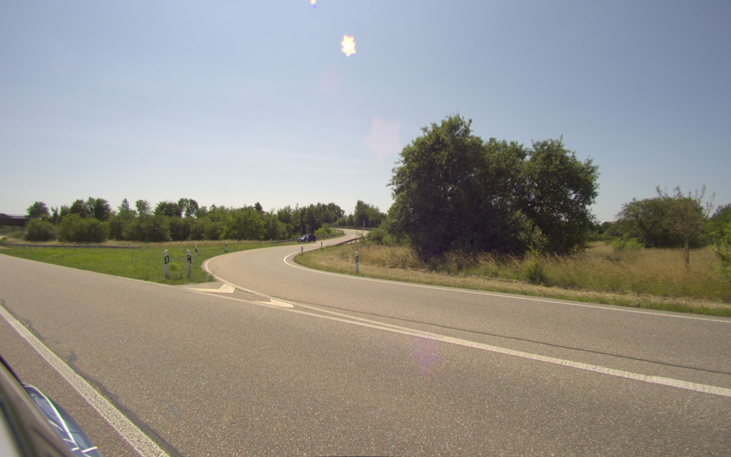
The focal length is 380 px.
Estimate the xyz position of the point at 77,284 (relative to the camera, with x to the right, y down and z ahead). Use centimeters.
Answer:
(-900, 177, 1210)

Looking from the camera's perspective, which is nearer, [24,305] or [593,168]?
[24,305]

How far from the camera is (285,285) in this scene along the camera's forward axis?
12043 millimetres

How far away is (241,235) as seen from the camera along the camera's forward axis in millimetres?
74502

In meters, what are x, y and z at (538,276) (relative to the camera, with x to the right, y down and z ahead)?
(6.78, 1.81, 14.38)

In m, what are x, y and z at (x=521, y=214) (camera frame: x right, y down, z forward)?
(8.87, -0.69, 20.84)

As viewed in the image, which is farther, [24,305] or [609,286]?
[609,286]

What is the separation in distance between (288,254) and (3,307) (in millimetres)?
31520

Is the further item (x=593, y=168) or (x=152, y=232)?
(x=152, y=232)

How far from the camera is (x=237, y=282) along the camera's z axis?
1276cm

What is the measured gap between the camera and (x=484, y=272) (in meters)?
16.6

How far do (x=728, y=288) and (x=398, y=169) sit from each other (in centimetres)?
1505

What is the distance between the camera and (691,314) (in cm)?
726

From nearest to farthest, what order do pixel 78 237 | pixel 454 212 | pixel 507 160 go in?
1. pixel 454 212
2. pixel 507 160
3. pixel 78 237

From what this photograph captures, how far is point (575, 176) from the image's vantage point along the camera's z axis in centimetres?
2153

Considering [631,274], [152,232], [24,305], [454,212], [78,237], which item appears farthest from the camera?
[152,232]

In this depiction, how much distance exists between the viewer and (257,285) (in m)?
12.0

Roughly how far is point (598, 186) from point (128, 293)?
895 inches

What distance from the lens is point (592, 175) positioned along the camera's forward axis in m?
21.6

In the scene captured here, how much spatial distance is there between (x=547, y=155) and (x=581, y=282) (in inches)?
423

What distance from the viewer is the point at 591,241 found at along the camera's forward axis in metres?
21.2

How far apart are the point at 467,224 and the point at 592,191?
7.51 metres

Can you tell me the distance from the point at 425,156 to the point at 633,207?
30674 millimetres
